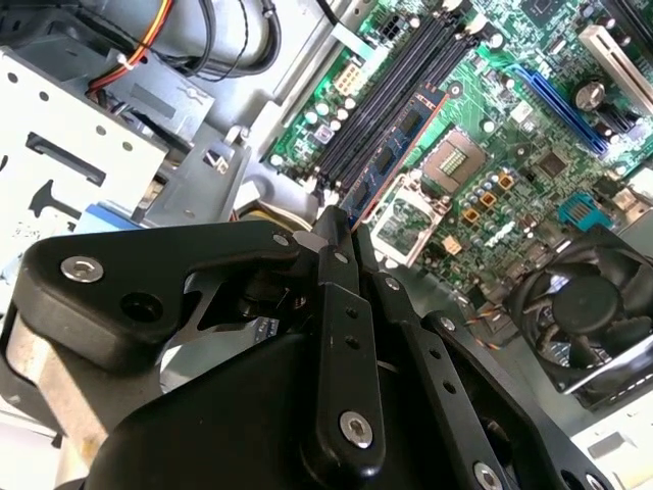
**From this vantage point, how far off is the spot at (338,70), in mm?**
274 millimeters

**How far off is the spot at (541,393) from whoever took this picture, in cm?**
28.7 centimeters

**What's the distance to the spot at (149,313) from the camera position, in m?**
0.071 meters

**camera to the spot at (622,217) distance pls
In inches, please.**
12.3 inches

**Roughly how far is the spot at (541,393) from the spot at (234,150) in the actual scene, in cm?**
28.1 centimeters

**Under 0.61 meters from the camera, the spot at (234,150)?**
Yes

